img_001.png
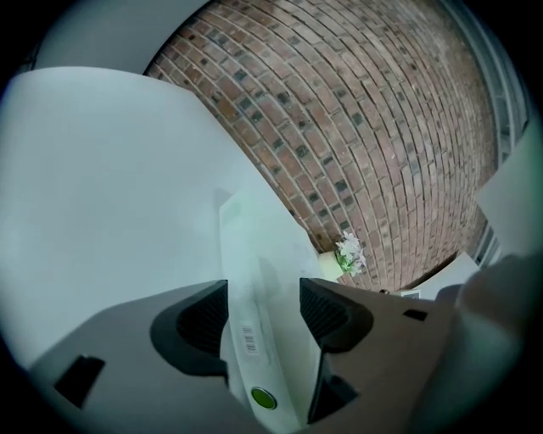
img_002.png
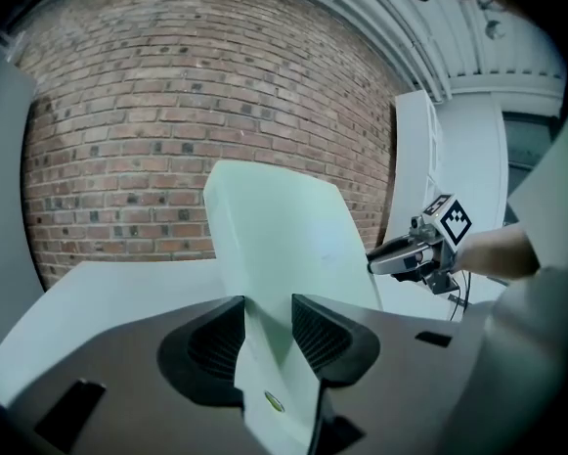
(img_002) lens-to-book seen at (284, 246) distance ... 124 mm
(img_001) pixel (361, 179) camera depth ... 430 mm
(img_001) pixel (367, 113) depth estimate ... 309 mm
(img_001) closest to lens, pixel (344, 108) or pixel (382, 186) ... Pixel (344, 108)
